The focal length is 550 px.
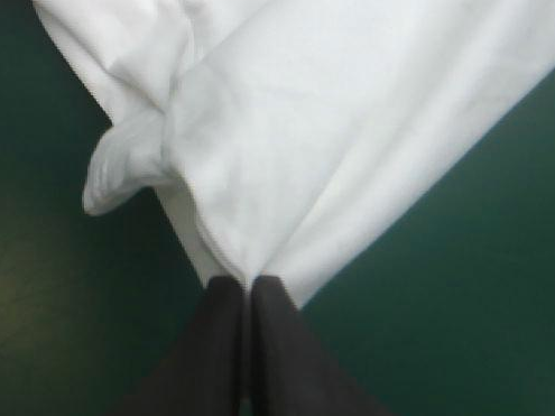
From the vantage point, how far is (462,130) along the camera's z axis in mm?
243

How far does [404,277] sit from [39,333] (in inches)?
6.45

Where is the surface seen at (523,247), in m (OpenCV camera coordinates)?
(0.113, 0.018, 0.268)

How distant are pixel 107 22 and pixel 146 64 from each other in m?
0.023

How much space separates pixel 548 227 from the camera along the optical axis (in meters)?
0.269

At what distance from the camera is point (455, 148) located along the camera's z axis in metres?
0.246

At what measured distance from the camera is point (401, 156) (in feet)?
0.761

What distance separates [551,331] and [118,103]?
0.733 ft

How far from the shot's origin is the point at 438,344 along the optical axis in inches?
10.57

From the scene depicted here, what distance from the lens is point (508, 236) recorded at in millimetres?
267

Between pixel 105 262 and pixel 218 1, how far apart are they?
0.399ft

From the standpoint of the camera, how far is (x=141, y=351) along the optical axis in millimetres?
249

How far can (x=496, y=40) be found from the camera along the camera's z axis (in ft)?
0.773

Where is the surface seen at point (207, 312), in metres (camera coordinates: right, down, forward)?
(-0.012, 0.018, 0.099)

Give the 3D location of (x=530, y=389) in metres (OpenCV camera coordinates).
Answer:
(0.119, 0.085, 0.279)

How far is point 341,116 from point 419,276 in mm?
90

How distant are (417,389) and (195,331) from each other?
0.671ft

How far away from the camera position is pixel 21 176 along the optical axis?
9.20 inches
